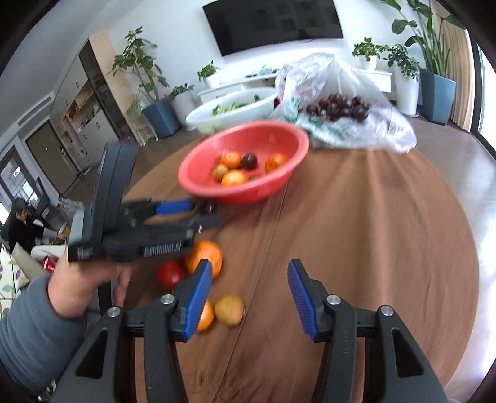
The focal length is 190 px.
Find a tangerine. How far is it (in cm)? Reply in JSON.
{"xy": [231, 158], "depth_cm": 30.6}
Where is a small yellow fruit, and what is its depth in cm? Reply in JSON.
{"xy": [229, 308], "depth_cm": 14.9}
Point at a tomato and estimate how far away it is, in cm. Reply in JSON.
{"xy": [169, 273], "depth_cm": 18.8}
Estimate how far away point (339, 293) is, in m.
0.149
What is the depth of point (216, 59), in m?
1.588
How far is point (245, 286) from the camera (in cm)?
18.3
